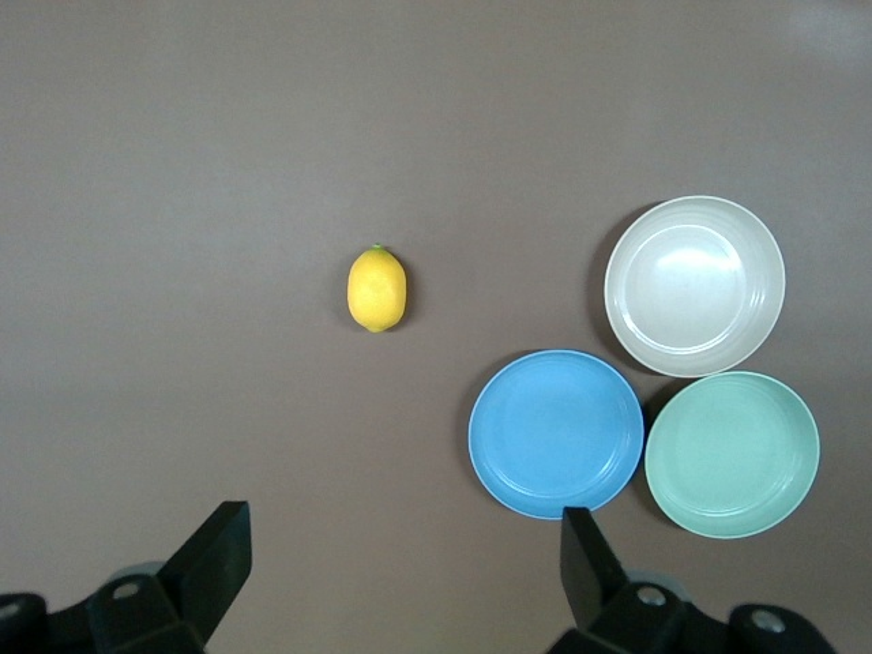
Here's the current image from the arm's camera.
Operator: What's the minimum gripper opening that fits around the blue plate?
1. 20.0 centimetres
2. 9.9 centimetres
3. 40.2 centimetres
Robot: 1. 20.0 centimetres
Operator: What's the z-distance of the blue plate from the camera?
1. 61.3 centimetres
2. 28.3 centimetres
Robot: 1. 61.3 centimetres
